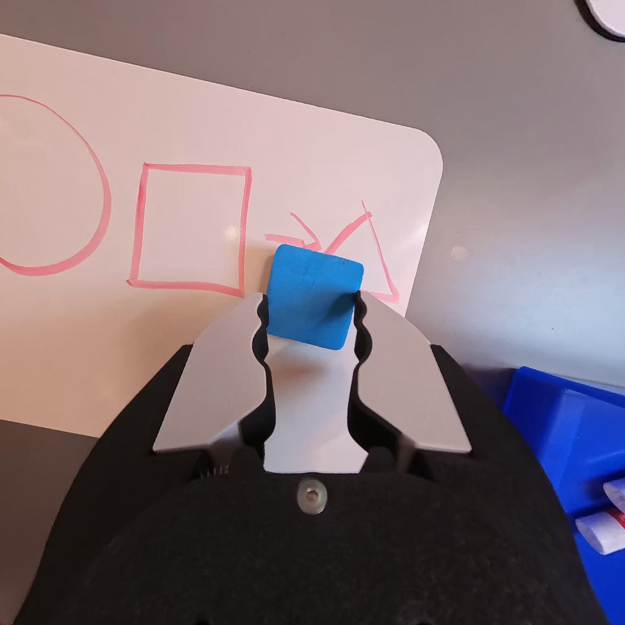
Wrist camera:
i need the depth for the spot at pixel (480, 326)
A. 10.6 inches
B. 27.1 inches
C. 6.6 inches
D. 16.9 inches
C
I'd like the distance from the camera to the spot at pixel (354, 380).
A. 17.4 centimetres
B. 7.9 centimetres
B
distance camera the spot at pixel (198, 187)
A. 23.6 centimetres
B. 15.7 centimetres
B
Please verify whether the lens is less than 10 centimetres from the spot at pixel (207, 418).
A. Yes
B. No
A
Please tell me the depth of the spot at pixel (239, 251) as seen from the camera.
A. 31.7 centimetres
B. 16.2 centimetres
B
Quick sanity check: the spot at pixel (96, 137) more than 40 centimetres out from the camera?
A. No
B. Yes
A
